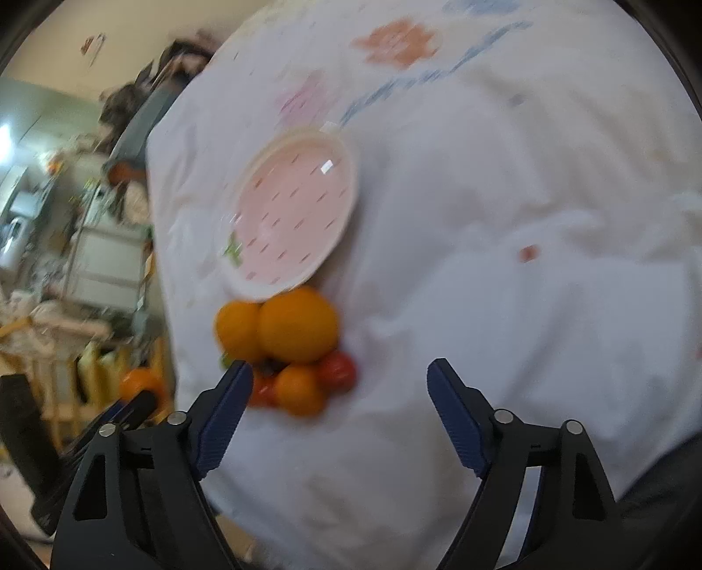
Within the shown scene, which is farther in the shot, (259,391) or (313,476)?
(259,391)

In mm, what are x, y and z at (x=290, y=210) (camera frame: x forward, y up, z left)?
(275, 86, 53)

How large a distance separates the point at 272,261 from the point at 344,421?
17.1cm

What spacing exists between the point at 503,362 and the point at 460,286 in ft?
0.18

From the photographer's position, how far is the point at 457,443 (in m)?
0.08

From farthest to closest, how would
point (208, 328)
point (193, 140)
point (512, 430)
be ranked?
point (193, 140)
point (208, 328)
point (512, 430)

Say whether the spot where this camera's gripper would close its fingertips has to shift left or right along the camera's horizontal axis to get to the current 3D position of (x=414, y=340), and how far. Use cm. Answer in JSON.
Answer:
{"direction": "right", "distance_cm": 4.5}

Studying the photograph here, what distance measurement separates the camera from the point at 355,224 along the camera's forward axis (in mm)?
211

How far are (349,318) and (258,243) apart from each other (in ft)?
0.51

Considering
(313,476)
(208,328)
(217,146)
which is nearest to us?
(313,476)

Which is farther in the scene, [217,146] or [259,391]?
[217,146]

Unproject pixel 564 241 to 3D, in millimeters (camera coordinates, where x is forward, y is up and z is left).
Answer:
(119, 30, -134)

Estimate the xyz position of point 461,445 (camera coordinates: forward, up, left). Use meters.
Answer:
(0.074, -0.052, -0.041)

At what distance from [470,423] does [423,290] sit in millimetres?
109

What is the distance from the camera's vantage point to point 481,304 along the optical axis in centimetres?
14.6

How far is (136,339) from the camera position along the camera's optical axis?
1.71 metres

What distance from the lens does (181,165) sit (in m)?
0.42

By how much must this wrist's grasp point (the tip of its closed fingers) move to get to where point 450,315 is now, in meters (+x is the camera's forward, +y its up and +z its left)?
(0.026, 0.022, -0.066)

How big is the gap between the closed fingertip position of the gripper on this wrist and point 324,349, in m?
0.06

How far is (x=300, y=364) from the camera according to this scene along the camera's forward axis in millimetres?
192

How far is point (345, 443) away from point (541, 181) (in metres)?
0.23

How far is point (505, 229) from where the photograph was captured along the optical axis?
14.5cm

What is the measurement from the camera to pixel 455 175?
0.547ft

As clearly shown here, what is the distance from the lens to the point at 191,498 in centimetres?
4.3

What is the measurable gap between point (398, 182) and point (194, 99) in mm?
652

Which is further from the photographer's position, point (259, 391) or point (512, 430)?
point (259, 391)

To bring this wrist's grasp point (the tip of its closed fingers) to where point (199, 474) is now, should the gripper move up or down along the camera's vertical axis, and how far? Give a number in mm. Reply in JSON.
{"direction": "down", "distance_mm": 17}
